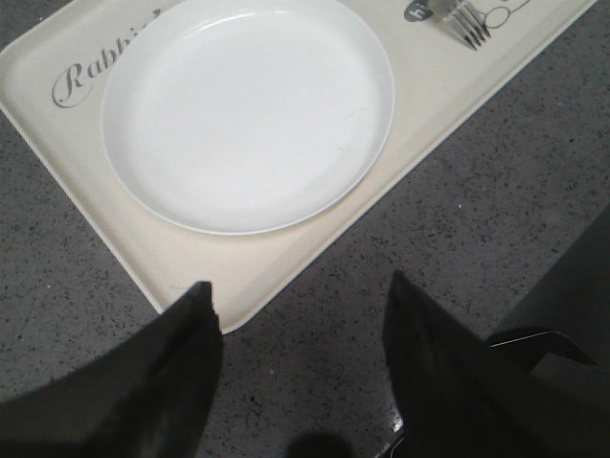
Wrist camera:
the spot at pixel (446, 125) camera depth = 296 millimeters
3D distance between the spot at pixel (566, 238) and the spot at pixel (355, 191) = 121 millimeters
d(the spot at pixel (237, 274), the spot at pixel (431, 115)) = 158 millimeters
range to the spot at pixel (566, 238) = 267 millimeters
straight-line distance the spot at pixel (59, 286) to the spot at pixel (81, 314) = 24 millimeters
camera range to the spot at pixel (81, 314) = 277 millimeters
